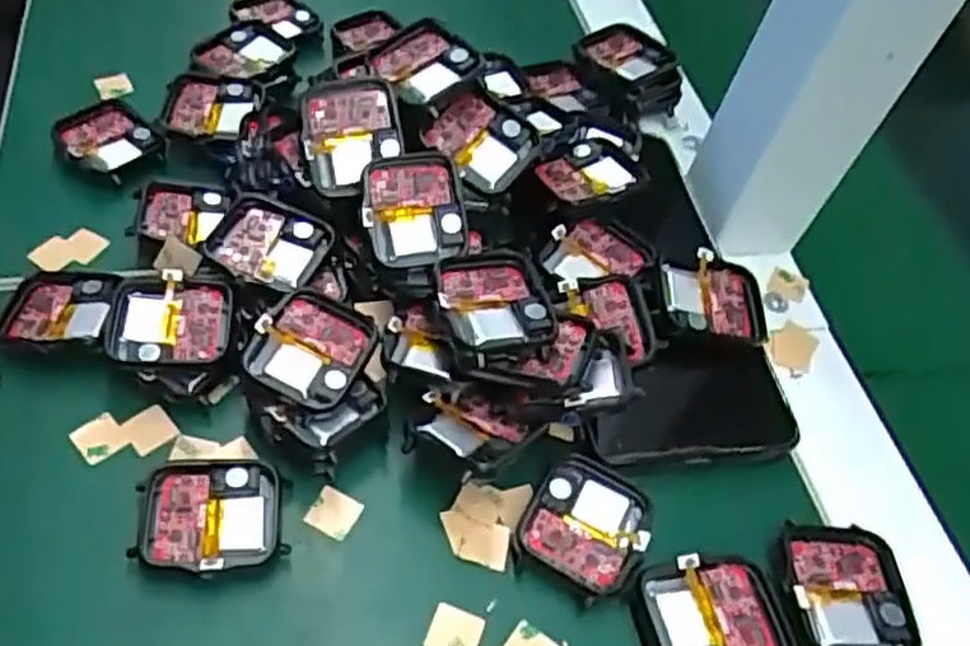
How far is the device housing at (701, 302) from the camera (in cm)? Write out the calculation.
Endpoints: (648, 291), (760, 292)
Real span ≈ 4.3 cm
Apparent span = sqrt((760 - 648)^2 + (292 - 291)^2) = 112 px
Focal length ≈ 830 px
Distance from the camera = focal length * real span / apparent span = 830 * 4.3 / 112 = 31.9 cm
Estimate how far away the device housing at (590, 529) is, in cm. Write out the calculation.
Endpoints: (578, 454), (517, 569)
Real span ≈ 4.3 cm
Apparent span = sqrt((578 - 517)^2 + (569 - 454)^2) = 130 px
Distance from the camera = focal length * real span / apparent span = 830 * 4.3 / 130 = 27.5 cm
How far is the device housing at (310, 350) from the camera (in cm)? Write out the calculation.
Endpoints: (257, 318), (363, 372)
Real span ≈ 4.1 cm
Apparent span = sqrt((363 - 257)^2 + (372 - 318)^2) = 119 px
Distance from the camera = focal length * real span / apparent span = 830 * 4.1 / 119 = 28.6 cm
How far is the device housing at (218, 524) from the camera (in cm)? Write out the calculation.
Endpoints: (127, 550), (290, 550)
Real span ≈ 5.2 cm
Apparent span = 290 - 127 = 163 px
Distance from the camera = focal length * real span / apparent span = 830 * 5.2 / 163 = 26.5 cm
